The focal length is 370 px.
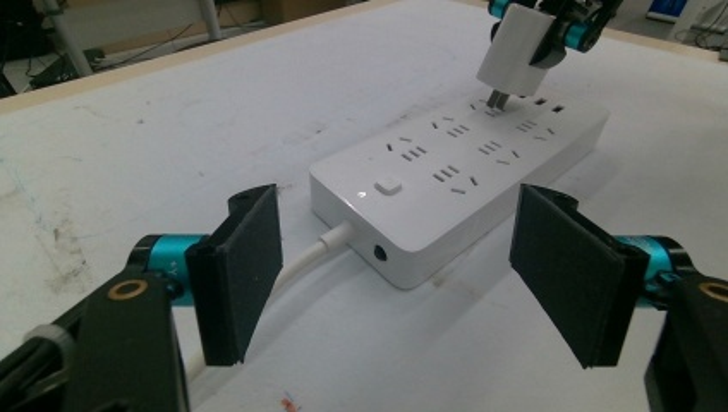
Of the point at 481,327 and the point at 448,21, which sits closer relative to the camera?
the point at 481,327

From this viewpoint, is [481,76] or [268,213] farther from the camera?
[481,76]

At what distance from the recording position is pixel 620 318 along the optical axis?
7.2cm

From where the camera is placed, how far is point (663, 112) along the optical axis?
341 millimetres

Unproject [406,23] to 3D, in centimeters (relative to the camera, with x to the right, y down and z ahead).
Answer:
(5.8, -25.6, 51.8)

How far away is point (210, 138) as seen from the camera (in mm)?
292

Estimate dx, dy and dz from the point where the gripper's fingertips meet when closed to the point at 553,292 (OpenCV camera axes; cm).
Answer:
(3.7, 1.4, -2.3)

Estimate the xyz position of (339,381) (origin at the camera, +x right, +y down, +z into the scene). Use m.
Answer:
(-0.011, 0.074, 0.155)

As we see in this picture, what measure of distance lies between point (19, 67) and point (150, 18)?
92.7 cm

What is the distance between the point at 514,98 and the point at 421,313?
0.193m

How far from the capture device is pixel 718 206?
244mm

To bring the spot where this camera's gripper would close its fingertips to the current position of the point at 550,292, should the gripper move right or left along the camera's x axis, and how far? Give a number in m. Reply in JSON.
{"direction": "right", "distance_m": 0.037}

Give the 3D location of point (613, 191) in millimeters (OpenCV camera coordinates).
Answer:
(171, -10, 253)

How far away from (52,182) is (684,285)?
325 mm

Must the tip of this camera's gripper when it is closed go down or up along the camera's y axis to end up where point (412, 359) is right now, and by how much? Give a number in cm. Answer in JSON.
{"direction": "down", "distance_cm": 6.0}

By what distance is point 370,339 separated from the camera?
170mm

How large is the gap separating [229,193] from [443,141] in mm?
143

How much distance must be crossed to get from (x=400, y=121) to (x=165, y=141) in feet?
0.619

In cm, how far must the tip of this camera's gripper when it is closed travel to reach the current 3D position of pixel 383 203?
8.1

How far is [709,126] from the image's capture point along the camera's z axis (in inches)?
12.72

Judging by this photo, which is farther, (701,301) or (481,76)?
(481,76)

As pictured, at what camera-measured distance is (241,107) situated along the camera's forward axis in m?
0.329

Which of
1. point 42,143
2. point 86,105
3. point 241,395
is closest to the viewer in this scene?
point 241,395

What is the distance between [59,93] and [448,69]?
383 millimetres

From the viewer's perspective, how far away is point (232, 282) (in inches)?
3.01

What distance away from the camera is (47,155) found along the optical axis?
27.1 centimetres

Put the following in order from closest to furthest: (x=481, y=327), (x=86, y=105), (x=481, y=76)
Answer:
(x=481, y=327) → (x=481, y=76) → (x=86, y=105)
